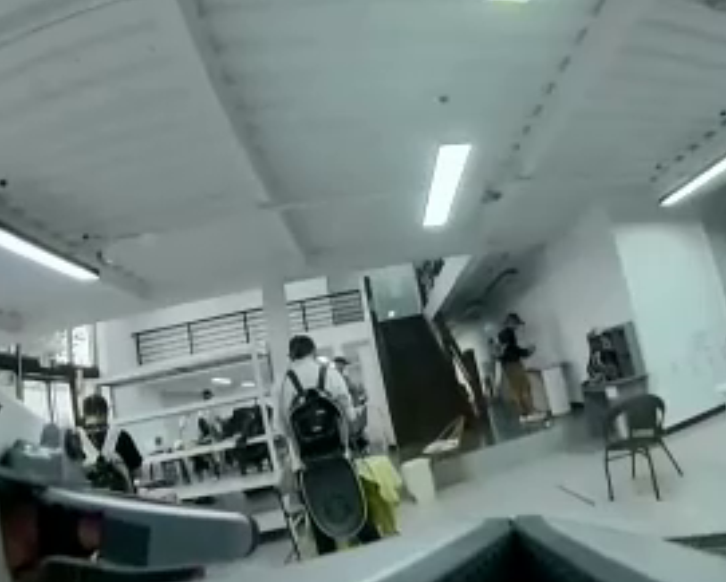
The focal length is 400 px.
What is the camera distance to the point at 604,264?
3887 mm

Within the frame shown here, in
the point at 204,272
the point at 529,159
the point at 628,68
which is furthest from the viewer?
the point at 204,272

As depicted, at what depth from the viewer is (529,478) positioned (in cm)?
341.4

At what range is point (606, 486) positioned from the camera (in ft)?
8.210

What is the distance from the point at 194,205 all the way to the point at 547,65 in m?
2.739

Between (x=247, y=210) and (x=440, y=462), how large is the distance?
3.062m

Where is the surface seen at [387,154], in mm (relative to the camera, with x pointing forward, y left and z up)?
(2976, -146, 1009)

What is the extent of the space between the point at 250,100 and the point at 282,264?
2497 millimetres

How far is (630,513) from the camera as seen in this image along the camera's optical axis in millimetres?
1927

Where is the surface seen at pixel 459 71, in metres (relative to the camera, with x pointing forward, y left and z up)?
(2.177, -0.491, 1.294)

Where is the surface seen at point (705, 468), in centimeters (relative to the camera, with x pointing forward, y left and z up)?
(204.4, -239.3, -132.9)

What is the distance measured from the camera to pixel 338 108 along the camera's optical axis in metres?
2.449

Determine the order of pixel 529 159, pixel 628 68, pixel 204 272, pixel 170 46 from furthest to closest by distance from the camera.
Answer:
1. pixel 204 272
2. pixel 529 159
3. pixel 628 68
4. pixel 170 46

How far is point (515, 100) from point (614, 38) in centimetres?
85.1

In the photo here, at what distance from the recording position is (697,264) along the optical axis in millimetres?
3546

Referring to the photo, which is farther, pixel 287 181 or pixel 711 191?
pixel 711 191

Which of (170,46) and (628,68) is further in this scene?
(628,68)

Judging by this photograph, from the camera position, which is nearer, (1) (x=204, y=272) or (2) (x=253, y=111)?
(2) (x=253, y=111)

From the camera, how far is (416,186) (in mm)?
3477

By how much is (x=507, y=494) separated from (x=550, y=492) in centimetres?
44.1

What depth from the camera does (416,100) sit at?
2419 millimetres

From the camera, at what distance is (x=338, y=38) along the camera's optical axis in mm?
1923

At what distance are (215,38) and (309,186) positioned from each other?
152.3cm
